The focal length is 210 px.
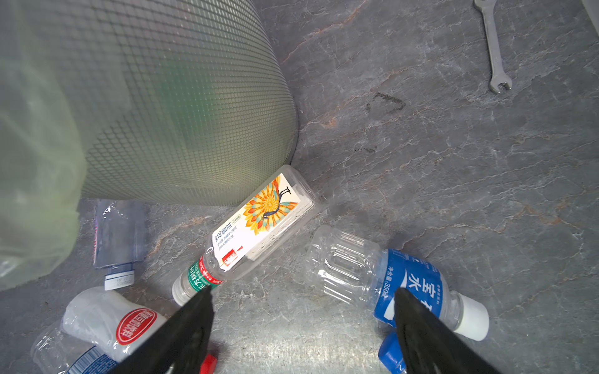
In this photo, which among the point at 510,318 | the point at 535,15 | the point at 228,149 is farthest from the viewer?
the point at 535,15

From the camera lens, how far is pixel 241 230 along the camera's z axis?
229 millimetres

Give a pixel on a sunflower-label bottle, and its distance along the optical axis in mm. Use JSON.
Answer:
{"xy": [259, 223], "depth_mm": 224}

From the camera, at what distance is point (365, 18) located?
317mm

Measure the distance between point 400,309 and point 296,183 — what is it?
15.0 centimetres

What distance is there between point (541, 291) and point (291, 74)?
38.2 centimetres

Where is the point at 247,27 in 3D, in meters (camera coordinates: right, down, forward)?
(-0.042, -0.110, 0.161)

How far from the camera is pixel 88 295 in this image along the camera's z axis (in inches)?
11.23

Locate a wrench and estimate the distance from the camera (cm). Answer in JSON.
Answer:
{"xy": [493, 48], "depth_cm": 26.0}

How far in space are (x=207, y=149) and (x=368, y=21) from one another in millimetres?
304

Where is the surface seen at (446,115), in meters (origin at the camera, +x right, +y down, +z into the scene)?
(0.178, -0.075, 0.261)

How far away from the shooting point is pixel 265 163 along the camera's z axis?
259mm

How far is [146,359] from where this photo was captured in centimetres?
5.8

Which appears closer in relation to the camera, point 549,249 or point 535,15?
point 549,249

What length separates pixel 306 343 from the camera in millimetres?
250

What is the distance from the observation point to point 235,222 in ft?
0.768

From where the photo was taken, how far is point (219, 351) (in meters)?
0.274

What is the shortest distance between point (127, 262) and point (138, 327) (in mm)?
88

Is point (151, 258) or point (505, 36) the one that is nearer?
point (505, 36)

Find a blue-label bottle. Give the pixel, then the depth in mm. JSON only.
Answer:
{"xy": [389, 278], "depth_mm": 187}
